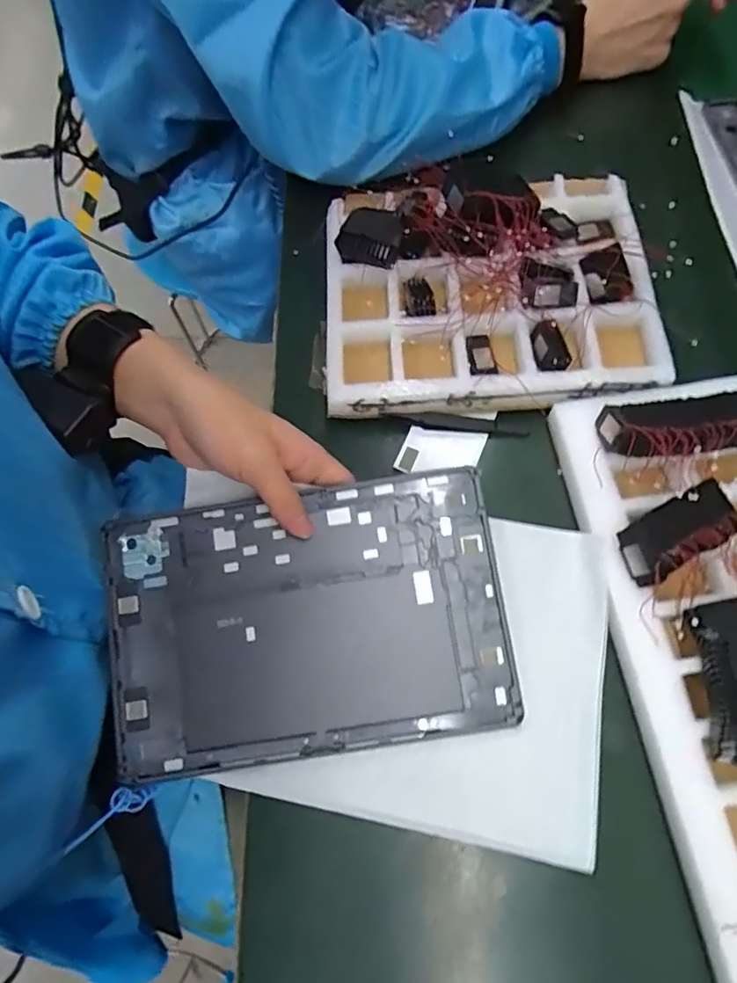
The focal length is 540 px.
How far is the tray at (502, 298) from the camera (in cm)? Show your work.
Opposite edges: (325, 316), (653, 287)
Actual size: about 26.4 cm
Size in pixels = sqrt((653 - 325)^2 + (316 - 287)^2) = 329 px
Distance = focal length * actual size / size in pixels = 540 * 26.4 / 329 = 43.3 cm
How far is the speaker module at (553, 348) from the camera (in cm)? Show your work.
Opposite edges: (550, 319), (550, 371)
Actual size: about 4.0 cm
Size in pixels = 371 - 319 = 52 px
Distance = focal length * actual size / size in pixels = 540 * 4.0 / 52 = 41.5 cm
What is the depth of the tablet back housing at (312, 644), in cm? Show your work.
Opposite edges: (110, 655), (501, 595)
Actual size: about 25.9 cm
Size in pixels = sqrt((501 - 110)^2 + (655 - 595)^2) = 396 px
Distance = focal length * actual size / size in pixels = 540 * 25.9 / 396 = 35.3 cm
